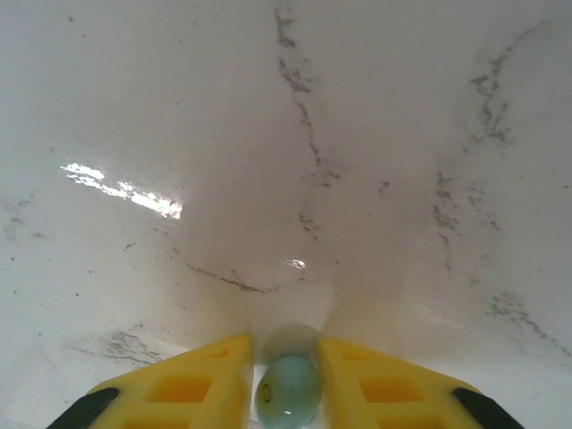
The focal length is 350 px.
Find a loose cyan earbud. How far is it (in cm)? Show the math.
Location: (289, 390)
Opposite edges: (256, 391), (321, 391)
Apparent size = 321 - 256 = 65 px
Real size ~ 1.6 cm
Depth = focal length * real size / apparent size = 350 * 1.6 / 65 = 8.6 cm
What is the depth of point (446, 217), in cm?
7.1
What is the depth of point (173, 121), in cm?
6.3
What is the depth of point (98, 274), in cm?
8.1
